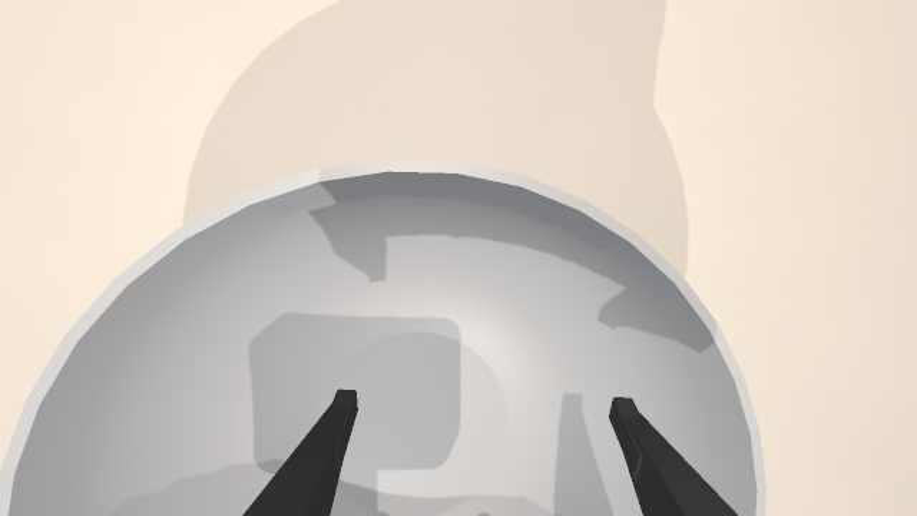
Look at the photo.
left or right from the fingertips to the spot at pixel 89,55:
Left.
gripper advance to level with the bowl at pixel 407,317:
2.0 inches.
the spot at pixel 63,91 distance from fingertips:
7.4 inches.
